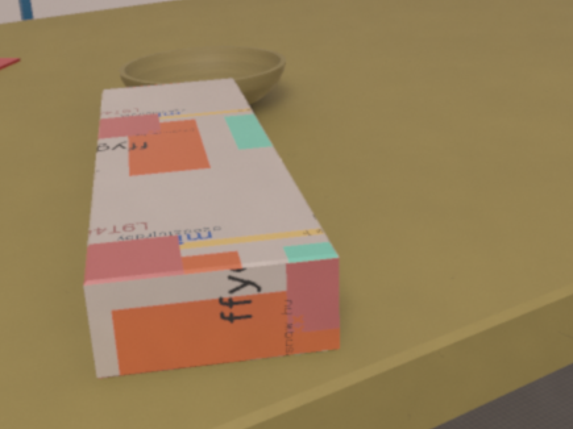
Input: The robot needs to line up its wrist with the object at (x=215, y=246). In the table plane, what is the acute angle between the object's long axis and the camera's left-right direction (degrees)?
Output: approx. 78°
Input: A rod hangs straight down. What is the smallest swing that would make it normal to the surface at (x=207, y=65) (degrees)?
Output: approx. 55°
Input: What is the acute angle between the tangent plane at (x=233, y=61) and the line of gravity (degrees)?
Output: approx. 29°
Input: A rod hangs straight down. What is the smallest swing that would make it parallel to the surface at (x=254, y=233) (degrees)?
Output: approx. 90°
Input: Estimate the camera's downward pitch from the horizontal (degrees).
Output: approx. 24°
